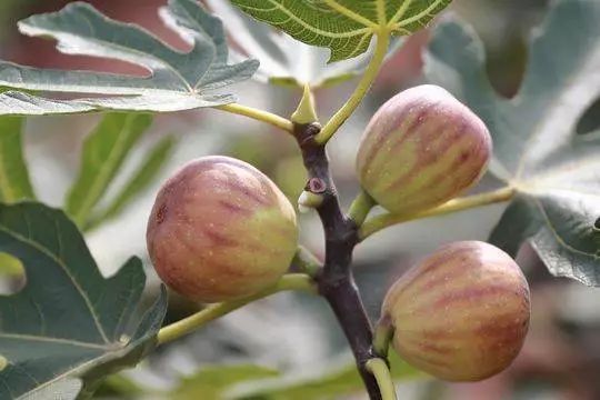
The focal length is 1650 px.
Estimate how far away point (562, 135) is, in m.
0.61
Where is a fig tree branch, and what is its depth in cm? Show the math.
Location: (436, 211)
Edges: (360, 229), (515, 191)
Size in pixels = sqrt((515 - 360)^2 + (229 - 191)^2) = 160 px
Actual size ≈ 5.1 cm
Depth = focal length * actual size / size in pixels = 1650 * 5.1 / 160 = 52.6 cm
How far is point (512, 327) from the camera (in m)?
0.48
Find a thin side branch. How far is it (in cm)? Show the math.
Location: (231, 307)
Edges: (158, 336), (311, 278)
Size in pixels = sqrt((311 - 158)^2 + (336 - 278)^2) = 164 px
Actual size ≈ 5.0 cm
Depth = focal length * actual size / size in pixels = 1650 * 5.0 / 164 = 50.3 cm
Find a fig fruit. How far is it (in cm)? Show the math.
Location: (220, 230)
Edges: (147, 236), (296, 226)
Size in pixels = sqrt((296 - 147)^2 + (236 - 226)^2) = 149 px
Actual size ≈ 4.3 cm
Depth = focal length * actual size / size in pixels = 1650 * 4.3 / 149 = 47.6 cm
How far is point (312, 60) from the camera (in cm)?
59.0
